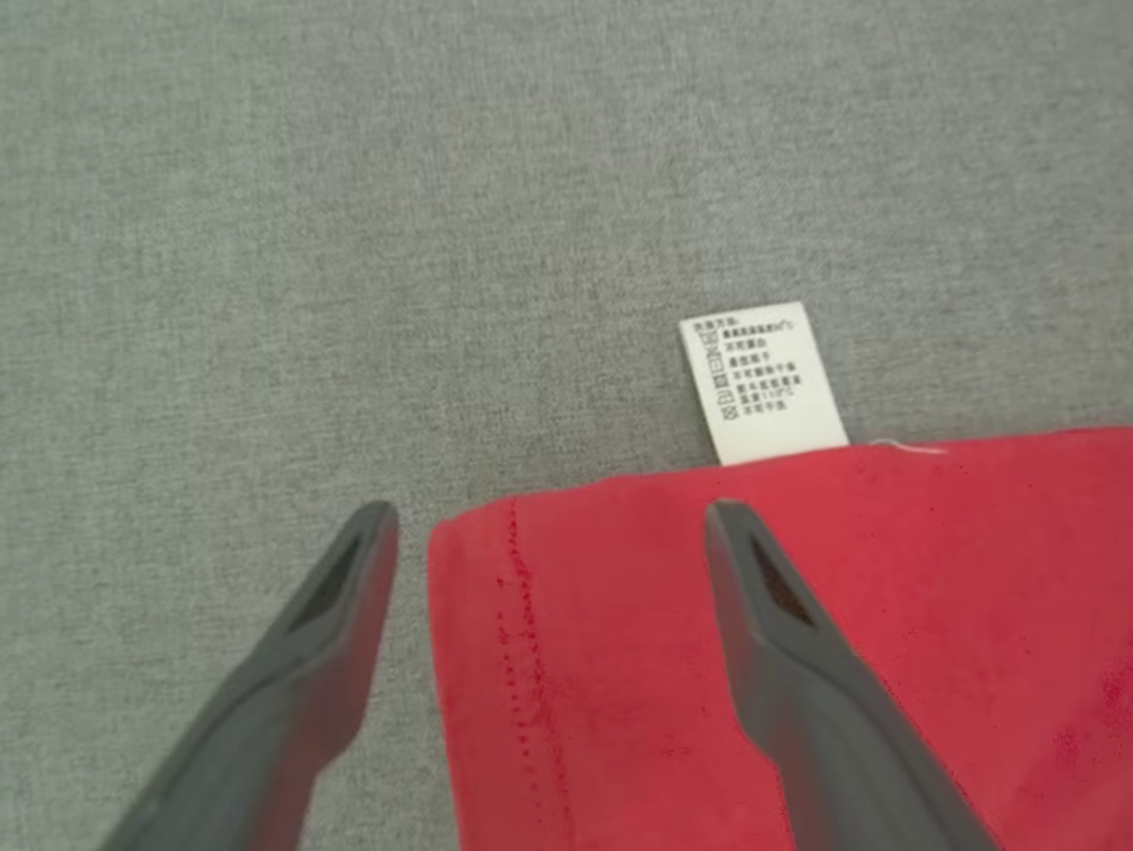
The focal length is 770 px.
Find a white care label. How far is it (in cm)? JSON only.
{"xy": [762, 386], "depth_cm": 13.9}
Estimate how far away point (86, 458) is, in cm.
15.2
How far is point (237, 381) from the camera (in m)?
0.151
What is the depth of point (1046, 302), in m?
0.137
